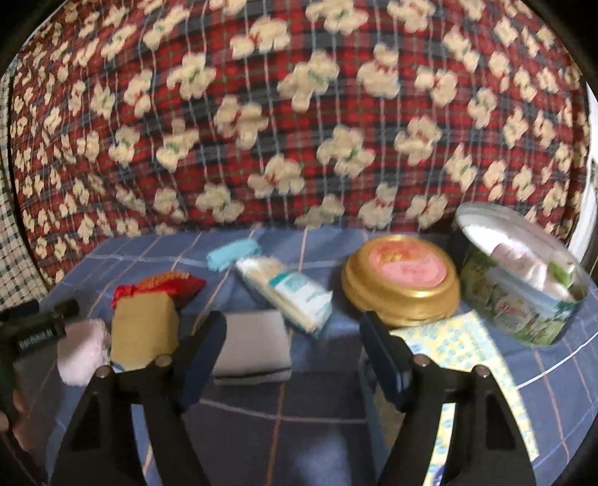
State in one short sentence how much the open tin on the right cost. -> I can't tell from the photo how much the open tin cost.
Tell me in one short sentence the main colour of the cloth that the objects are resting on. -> The cloth under the objects is mainly blue.
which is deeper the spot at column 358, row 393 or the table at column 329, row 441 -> spot at column 358, row 393
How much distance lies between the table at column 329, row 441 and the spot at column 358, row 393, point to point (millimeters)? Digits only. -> 44
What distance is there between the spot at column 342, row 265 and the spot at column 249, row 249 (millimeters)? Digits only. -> 121
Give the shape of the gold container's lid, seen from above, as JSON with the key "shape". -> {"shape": "round"}
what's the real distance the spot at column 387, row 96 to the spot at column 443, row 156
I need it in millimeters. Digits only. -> 127
